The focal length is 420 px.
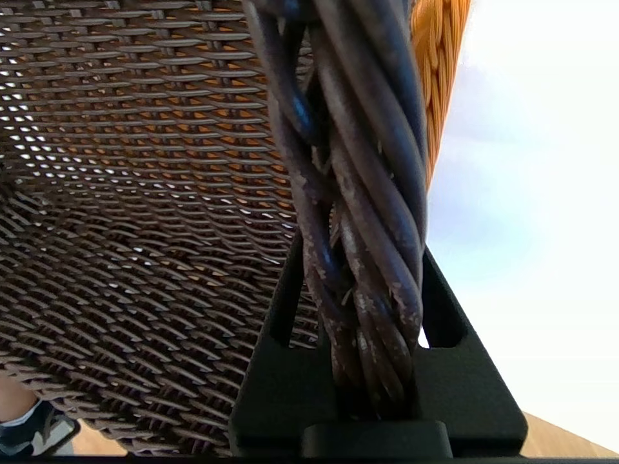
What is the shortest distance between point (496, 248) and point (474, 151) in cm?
8.3

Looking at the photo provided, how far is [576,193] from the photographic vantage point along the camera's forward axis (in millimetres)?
310

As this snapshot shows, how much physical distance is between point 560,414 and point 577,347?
0.07 meters

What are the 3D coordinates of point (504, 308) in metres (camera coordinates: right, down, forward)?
(0.170, 0.066, 0.360)

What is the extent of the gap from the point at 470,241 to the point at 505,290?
0.172 feet

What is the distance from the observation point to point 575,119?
0.29 metres

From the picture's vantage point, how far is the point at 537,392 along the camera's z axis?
1.207 ft

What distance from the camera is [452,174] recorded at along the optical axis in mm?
342

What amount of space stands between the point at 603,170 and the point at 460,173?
9.9cm

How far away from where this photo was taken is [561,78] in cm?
29.0

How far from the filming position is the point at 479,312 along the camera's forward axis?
1.212 feet

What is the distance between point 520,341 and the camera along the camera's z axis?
0.36 metres

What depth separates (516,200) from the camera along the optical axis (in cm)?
32.9

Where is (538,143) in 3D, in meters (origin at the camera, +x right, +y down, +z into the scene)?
(0.172, -0.066, 0.309)

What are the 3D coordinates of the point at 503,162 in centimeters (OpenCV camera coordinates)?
(15.1, -5.4, 32.4)

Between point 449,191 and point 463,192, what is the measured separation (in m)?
0.01

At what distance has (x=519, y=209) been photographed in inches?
12.97

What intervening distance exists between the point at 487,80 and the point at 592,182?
0.353 feet
